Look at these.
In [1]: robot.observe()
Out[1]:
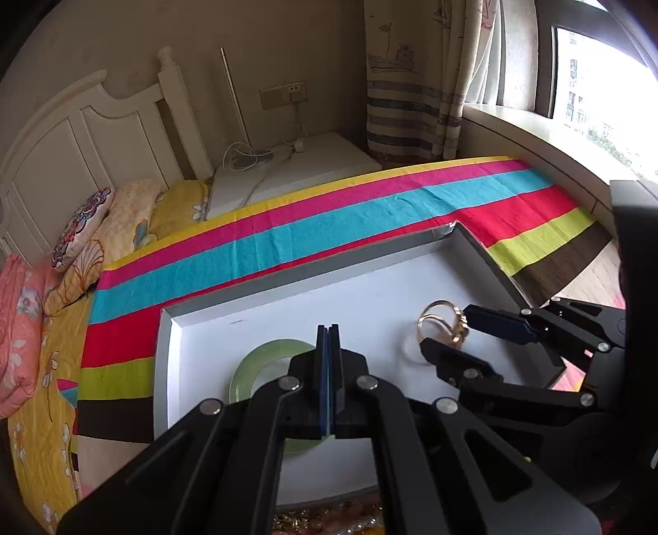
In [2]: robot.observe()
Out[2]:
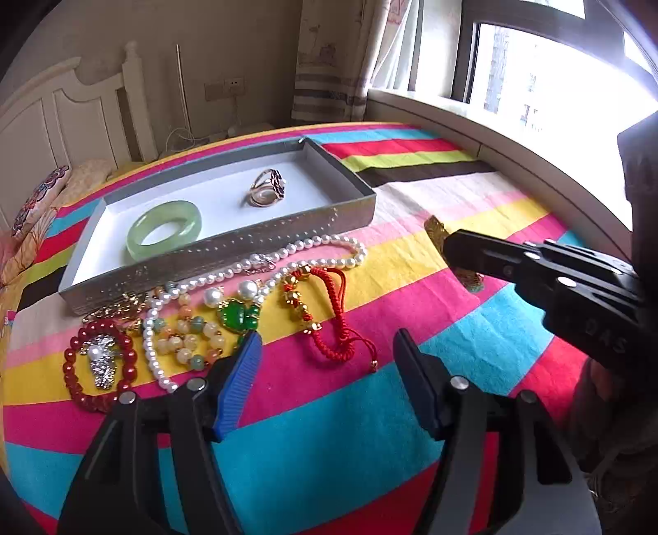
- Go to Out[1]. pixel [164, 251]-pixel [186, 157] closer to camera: pixel [164, 251]
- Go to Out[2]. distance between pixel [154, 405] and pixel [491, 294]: 224 millimeters
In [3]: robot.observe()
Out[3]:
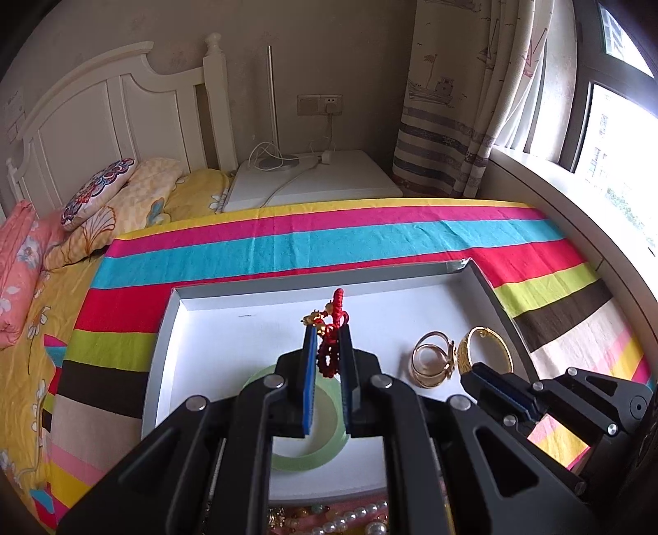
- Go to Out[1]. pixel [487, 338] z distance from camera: 169 millimeters
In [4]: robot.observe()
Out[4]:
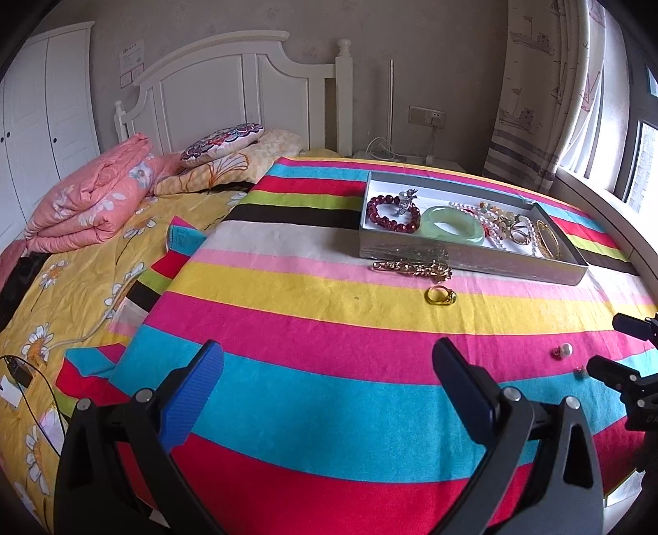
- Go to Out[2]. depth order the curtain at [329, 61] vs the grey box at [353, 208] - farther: the curtain
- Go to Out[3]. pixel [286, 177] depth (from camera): 775 millimeters
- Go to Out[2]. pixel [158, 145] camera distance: 825 millimeters
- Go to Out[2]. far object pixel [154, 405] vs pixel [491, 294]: pixel [491, 294]
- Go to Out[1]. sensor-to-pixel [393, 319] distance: 195 millimeters
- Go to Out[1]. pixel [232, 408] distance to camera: 67 millimeters
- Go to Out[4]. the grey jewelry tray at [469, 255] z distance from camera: 213 millimeters
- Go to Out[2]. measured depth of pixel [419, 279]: 184 millimeters
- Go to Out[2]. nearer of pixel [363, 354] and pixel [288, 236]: pixel [363, 354]
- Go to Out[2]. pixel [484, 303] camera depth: 168 millimeters
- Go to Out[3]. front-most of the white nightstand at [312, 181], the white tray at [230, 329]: the white tray
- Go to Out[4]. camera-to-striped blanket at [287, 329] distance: 183 millimeters
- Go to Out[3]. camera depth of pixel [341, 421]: 140 millimeters
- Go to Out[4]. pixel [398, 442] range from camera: 118 millimeters
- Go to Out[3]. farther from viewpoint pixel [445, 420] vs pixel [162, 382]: pixel [162, 382]
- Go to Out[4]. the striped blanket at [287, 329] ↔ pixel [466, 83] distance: 1276 millimeters
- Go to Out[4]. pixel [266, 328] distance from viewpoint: 184 millimeters
